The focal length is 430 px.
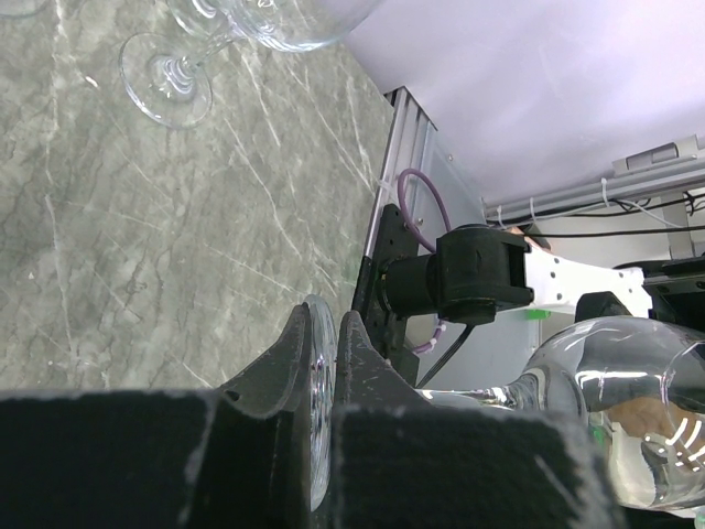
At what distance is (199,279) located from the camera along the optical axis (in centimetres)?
31.0

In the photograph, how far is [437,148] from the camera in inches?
25.33

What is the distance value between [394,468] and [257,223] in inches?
13.46

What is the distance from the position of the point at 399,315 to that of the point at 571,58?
0.38m

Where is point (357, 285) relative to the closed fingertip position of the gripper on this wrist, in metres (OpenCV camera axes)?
(0.013, 0.002, 0.300)

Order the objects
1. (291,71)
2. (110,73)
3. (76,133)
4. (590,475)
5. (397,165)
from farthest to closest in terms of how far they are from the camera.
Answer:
(397,165), (291,71), (110,73), (76,133), (590,475)

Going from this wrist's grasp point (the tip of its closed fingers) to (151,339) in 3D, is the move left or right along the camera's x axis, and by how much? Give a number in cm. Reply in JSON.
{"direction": "left", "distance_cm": 12.3}

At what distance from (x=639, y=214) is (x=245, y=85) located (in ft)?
2.00

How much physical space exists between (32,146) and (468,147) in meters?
0.57

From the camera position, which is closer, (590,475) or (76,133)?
(590,475)

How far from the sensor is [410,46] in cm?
53.9

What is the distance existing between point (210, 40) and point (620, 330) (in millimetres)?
363

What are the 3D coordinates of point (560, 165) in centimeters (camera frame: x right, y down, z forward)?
(32.6, -15.8, 66.7)

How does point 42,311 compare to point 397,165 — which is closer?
point 42,311

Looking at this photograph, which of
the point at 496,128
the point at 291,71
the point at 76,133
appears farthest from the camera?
the point at 496,128

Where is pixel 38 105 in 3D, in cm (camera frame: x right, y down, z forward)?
(-18.1, -9.4, 24.7)

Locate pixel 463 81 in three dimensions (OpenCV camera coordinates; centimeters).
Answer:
(14.9, -24.7, 56.8)

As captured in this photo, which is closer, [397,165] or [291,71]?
[291,71]

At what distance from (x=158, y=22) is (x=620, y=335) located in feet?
1.23

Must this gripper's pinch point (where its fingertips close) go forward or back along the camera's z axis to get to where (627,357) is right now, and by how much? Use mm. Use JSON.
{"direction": "forward", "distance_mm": 80}

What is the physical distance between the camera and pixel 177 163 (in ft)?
1.02

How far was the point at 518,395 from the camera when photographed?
0.748 ft

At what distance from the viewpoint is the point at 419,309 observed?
1.448 feet

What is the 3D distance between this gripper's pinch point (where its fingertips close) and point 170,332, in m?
0.18

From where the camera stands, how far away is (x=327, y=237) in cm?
42.4

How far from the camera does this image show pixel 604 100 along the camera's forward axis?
557 millimetres

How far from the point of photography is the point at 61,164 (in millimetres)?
251
